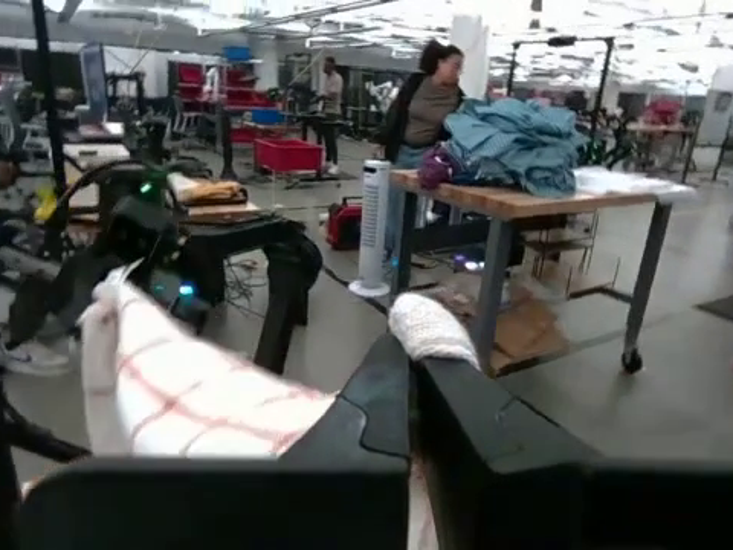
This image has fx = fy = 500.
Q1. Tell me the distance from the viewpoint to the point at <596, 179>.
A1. approx. 233.4 cm

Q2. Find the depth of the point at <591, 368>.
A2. approx. 275.9 cm

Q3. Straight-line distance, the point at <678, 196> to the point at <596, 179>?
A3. approx. 36.0 cm

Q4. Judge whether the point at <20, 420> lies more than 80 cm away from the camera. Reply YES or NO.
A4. NO

